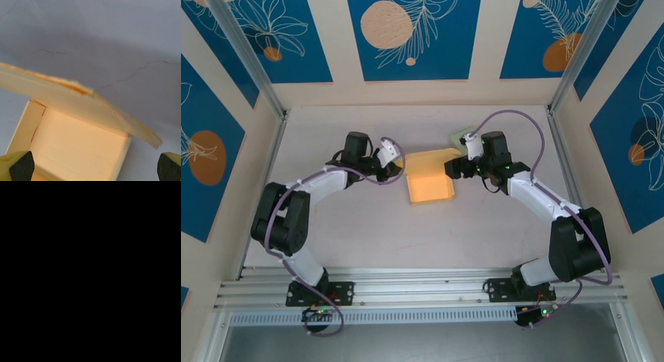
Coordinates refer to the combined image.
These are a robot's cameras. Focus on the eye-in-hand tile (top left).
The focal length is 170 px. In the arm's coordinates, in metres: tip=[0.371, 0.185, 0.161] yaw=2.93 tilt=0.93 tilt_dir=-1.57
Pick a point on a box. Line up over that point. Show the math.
Box: pixel (81, 155)
Spot straight below the gripper: (124, 170)
Offset right in the image ≈ -0.060 m
Offset up in the image ≈ 0.020 m
Image right, in the arm's axes = (cos(yaw), sin(yaw)) = (cos(2.93), sin(2.93)) = (-0.978, 0.210)
Image up, in the arm's axes = (-sin(yaw), cos(yaw)) = (-0.210, -0.978)
Move = offset right * image right + offset up * image up = -0.060 * (-0.978, 0.210) + 0.020 * (-0.210, -0.978) = (0.054, -0.032) m
New position = tip + move = (0.371, 0.185) + (0.054, -0.032) = (0.425, 0.153) m
Length of the move = sqrt(0.054^2 + (-0.032)^2) = 0.063 m
Lined up before the move (within 0.02 m)? 0.063 >= 0.02, so no
